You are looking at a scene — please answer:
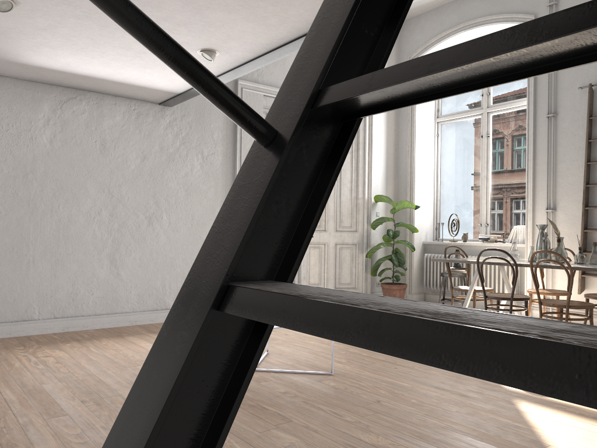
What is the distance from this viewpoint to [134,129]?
5654mm

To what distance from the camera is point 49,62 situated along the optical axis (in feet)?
14.6

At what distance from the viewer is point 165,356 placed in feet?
1.68

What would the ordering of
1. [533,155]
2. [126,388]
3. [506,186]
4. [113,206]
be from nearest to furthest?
[126,388], [113,206], [533,155], [506,186]

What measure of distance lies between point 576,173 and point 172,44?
6525 millimetres

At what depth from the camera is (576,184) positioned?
6066 millimetres

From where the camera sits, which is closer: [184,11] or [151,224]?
[184,11]

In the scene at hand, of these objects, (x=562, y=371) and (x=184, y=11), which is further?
(x=184, y=11)

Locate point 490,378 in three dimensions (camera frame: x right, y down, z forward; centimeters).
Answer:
(10, 8, 27)

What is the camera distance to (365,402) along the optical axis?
3.15 meters

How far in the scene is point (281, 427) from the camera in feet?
8.93

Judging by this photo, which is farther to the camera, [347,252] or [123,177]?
[347,252]

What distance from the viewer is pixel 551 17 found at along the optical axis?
37 centimetres

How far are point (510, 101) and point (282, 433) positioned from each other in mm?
6227

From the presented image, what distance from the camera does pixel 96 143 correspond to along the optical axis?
5.41 m

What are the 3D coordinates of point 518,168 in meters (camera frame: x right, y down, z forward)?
(3.05, -0.84, 7.18)

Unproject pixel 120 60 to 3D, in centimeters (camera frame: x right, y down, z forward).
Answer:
(-150, -142, 436)

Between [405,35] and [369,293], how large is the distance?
409 cm

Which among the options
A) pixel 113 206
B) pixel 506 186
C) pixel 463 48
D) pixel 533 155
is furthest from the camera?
pixel 506 186

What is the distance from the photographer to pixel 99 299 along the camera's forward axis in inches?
214

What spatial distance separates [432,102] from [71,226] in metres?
5.69

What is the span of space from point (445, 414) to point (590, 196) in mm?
4145

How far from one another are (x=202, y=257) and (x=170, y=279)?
18.2ft
